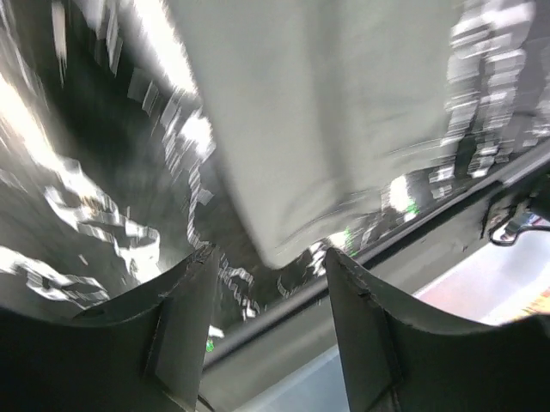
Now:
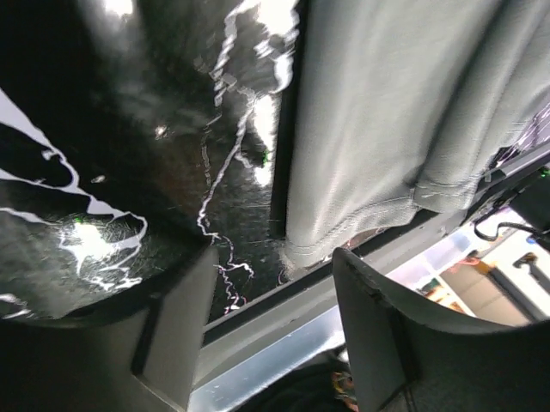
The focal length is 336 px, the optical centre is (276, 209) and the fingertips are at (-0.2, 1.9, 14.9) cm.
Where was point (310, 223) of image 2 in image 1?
[265, 233]
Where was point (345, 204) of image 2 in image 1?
[293, 219]
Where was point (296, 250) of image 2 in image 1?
[265, 254]
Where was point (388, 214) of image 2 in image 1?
[335, 223]
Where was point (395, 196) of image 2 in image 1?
[334, 210]
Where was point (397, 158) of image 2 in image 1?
[317, 183]
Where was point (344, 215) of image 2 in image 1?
[297, 226]
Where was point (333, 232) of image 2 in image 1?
[291, 238]
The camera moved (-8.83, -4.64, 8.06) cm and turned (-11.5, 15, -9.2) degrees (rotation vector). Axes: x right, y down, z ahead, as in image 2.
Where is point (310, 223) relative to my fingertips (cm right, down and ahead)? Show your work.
Match in image 1: (265, 233)
Lens distortion: small
Corrected for the turn = (265, 233) rotated by (11.5, -15, 9.2) degrees = (175, 155)
Disparity in x = 175 − 310 = -135 px
Pixels from centre = 175 − 276 = -101 px
Depth = (focal length × move right − pixels from centre × move ahead) ÷ disparity = (336 × (-8.83) − (-101) × 8.06) ÷ (-135) = (-2966.88 − (-814.06)) ÷ (-135) = -2152.82 ÷ (-135) = 15.9 cm
Right of the camera = (x − centre x) × depth ÷ focal length = (310 − 276) × 15.9 ÷ 336 = 1.6 cm
Down from the camera = (y − centre y) × depth ÷ focal length = (223 − 209) × 15.9 ÷ 336 = 0.7 cm
Offset = (right, down, depth) − fingertips = (1.6, 0.7, 15.9) − (-0.2, 1.9, 14.9) = (1.8, -1.2, 1.0) cm
Would closing now pinch that exact spot? no
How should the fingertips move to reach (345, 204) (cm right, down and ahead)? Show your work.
Match in image 1: (293, 219)
Lens distortion: small
Corrected for the turn = (293, 219) rotated by (11.5, -15, 9.2) degrees = (207, 146)
Disparity in x = 207 − 345 = -138 px
Pixels from centre = 207 − 276 = -69 px
Depth = (focal length × move right − pixels from centre × move ahead) ÷ disparity = (336 × (-8.83) − (-69) × 8.06) ÷ (-138) = (-2966.88 − (-556.14)) ÷ (-138) = -2410.74 ÷ (-138) = 17.5 cm
Right of the camera = (x − centre x) × depth ÷ focal length = (345 − 276) × 17.5 ÷ 336 = 3.6 cm
Down from the camera = (y − centre y) × depth ÷ focal length = (204 − 209) × 17.5 ÷ 336 = -0.3 cm
Offset = (right, down, depth) − fingertips = (3.6, -0.3, 17.5) − (-0.2, 1.9, 14.9) = (3.8, -2.2, 2.6) cm
Would closing now pinch that exact spot? no
